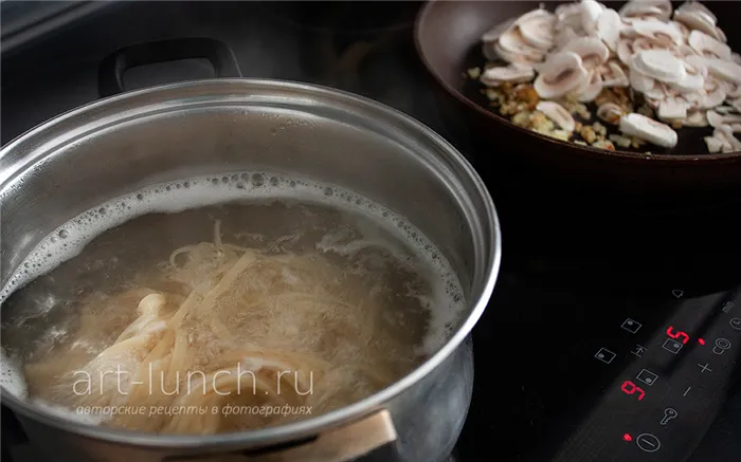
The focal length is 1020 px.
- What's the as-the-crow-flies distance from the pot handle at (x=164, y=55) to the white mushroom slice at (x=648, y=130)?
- 30.4 centimetres
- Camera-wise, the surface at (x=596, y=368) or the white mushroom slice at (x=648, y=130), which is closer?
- The surface at (x=596, y=368)
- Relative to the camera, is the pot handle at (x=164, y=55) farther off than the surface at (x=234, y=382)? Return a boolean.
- True
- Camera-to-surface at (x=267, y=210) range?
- 57.9 centimetres
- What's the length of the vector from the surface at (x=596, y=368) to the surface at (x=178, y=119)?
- 25.9 centimetres
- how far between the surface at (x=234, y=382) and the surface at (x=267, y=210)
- 13.6 centimetres
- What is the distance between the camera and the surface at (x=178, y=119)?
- 55.4 centimetres
